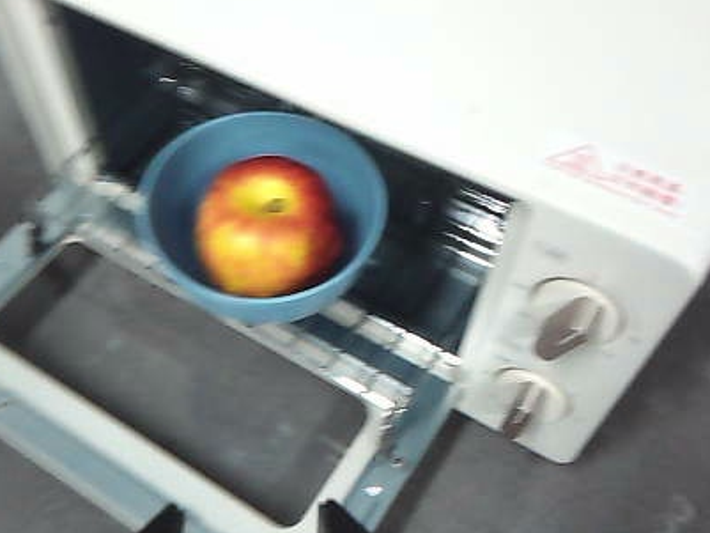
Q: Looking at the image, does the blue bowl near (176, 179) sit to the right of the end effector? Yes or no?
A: no
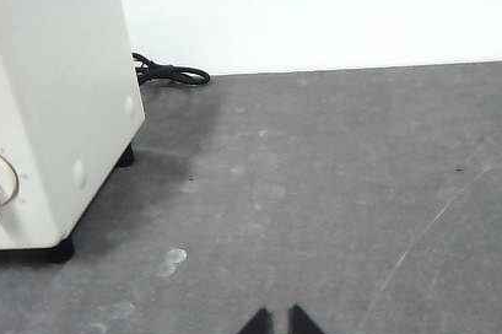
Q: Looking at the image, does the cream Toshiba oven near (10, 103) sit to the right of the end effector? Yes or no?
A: no
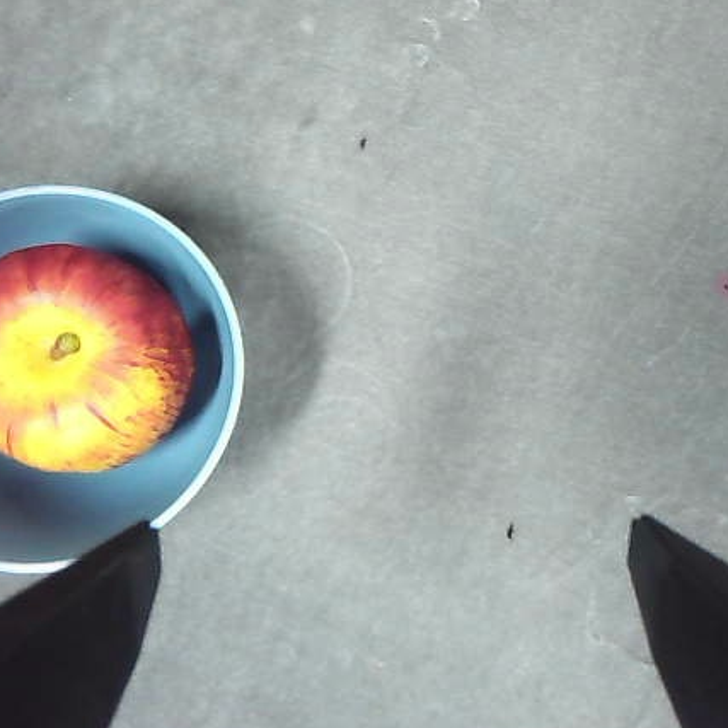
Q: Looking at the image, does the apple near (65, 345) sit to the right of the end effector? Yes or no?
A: no
